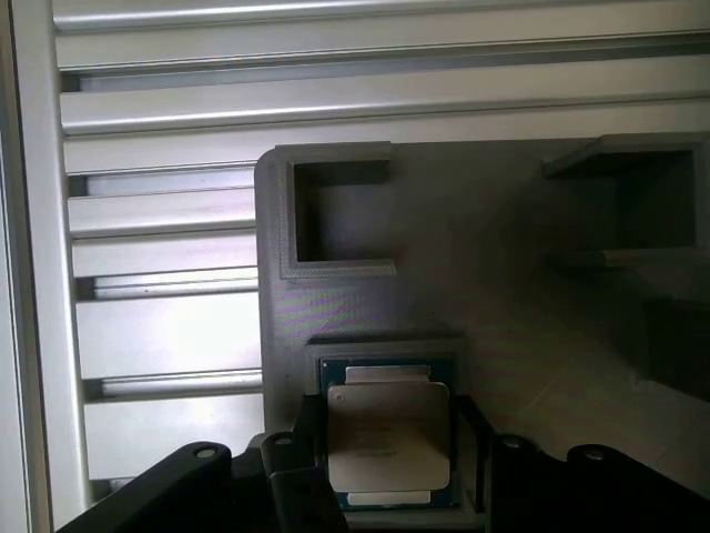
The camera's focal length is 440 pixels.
more distant: the cpu seen at (386, 438) or point (171, 121): point (171, 121)
more distant: the grey moulded plastic fixture block seen at (366, 289) or point (369, 449): the grey moulded plastic fixture block seen at (366, 289)
more distant: point (379, 111) or point (668, 235): point (379, 111)
depth to point (283, 310): 6 inches
range to point (71, 331): 7 inches
